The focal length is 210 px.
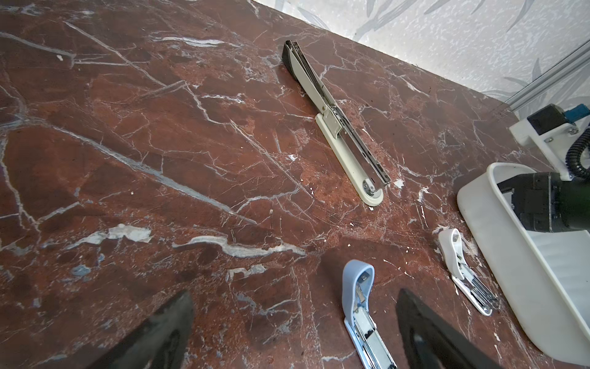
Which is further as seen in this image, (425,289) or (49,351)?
(425,289)

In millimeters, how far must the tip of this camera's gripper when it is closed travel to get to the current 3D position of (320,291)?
129

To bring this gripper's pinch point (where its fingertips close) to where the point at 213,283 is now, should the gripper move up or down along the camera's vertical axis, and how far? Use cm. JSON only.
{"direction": "down", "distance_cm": 3.1}

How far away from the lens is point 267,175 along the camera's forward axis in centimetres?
25.0

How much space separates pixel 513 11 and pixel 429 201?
55.1 cm

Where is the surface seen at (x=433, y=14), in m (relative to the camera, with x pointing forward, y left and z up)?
(0.499, -0.336, 0.380)

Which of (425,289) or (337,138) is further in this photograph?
(337,138)

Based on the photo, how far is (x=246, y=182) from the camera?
23.6cm

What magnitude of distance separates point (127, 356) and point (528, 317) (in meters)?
0.419

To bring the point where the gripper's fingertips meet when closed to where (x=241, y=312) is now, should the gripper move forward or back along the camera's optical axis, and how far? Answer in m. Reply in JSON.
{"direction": "forward", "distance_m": 0.085}

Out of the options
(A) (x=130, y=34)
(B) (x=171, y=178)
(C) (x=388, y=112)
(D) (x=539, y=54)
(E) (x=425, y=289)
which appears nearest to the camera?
(B) (x=171, y=178)

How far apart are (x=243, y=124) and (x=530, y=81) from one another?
92.4 centimetres

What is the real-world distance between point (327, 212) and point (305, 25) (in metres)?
0.411

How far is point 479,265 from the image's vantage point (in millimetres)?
298

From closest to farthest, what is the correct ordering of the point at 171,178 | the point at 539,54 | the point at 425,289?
the point at 171,178, the point at 425,289, the point at 539,54

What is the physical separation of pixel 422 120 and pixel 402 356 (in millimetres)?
398

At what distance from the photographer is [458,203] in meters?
0.337

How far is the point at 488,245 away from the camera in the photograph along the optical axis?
0.978 feet

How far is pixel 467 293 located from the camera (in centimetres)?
25.9

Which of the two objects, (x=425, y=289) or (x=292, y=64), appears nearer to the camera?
(x=425, y=289)

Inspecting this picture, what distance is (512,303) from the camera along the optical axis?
27.5cm

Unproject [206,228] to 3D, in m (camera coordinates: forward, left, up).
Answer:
(0.200, 0.085, -0.041)

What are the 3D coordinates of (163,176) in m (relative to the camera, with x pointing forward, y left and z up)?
(0.210, 0.132, 0.007)

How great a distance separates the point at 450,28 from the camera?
0.524 m

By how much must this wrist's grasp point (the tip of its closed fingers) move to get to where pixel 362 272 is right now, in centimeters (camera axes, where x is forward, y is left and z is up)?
(7.7, -5.7, -1.8)

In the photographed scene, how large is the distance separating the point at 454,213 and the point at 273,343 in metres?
0.325

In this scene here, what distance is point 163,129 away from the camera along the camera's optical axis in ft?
0.764
